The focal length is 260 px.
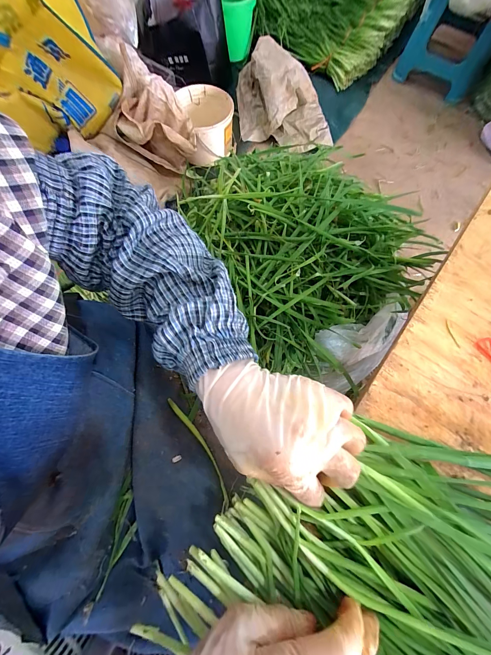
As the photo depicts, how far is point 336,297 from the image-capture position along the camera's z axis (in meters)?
0.45

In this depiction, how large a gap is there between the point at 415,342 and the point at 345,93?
1.28 meters

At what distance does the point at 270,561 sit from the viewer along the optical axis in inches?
8.45

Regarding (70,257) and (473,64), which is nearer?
(70,257)

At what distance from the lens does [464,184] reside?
3.051 ft

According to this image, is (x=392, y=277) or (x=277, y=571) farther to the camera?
(x=392, y=277)

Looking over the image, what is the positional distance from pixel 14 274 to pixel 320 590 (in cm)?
32.0

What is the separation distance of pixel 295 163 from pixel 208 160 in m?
0.56

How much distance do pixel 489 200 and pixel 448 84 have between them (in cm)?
117.2

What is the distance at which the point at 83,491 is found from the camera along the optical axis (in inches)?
10.79

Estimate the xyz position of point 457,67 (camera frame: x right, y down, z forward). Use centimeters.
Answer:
(79.1, -97.2, 97.0)

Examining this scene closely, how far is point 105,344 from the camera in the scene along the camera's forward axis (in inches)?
12.61

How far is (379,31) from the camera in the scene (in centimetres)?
94.1

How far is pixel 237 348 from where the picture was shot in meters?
0.20

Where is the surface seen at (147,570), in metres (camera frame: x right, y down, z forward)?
(-0.135, 0.333, 0.355)

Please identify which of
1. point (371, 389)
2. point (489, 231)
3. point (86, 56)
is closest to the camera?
point (371, 389)

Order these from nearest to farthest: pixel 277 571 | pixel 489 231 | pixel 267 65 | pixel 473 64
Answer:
pixel 277 571, pixel 489 231, pixel 267 65, pixel 473 64

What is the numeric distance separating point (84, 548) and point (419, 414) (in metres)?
0.39

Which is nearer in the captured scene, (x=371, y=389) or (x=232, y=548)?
(x=232, y=548)

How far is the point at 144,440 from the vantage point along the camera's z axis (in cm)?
30.8

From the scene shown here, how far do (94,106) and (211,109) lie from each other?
1.234ft

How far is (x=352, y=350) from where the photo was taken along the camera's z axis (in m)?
0.37

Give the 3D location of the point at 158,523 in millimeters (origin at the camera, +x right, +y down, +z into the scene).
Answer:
(-109, 245, 324)
